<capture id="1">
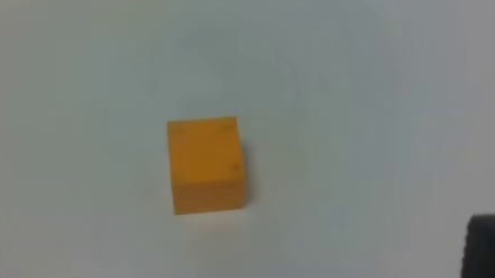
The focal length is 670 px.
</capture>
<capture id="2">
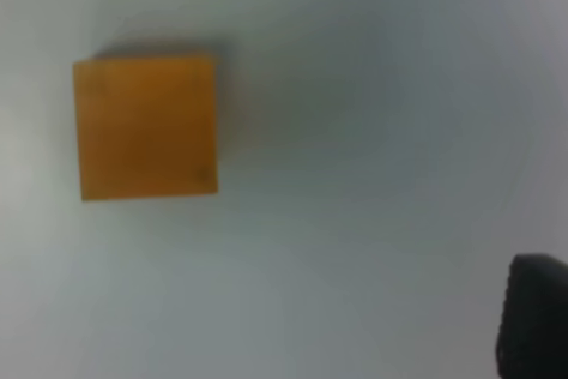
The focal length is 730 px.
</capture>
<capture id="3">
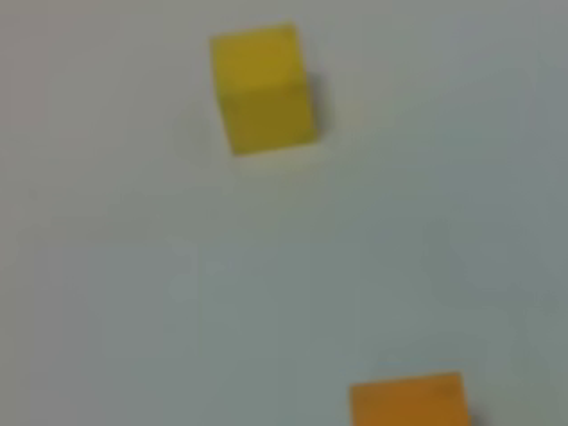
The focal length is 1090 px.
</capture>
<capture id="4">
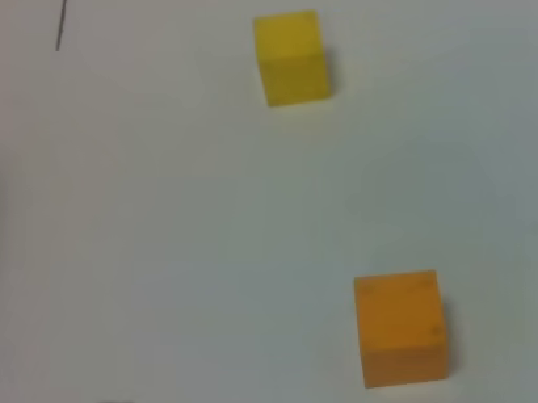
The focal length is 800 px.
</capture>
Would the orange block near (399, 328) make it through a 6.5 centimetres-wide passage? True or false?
True
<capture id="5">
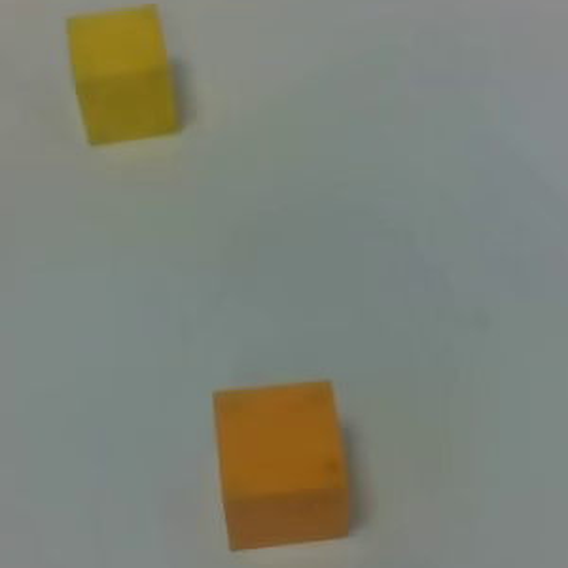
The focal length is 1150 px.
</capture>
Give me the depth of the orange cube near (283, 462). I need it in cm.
36 centimetres.
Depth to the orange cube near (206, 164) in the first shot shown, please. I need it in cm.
Roughly 36 centimetres from the viewpoint.
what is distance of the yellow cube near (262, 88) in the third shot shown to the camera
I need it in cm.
I'd say 42 centimetres.
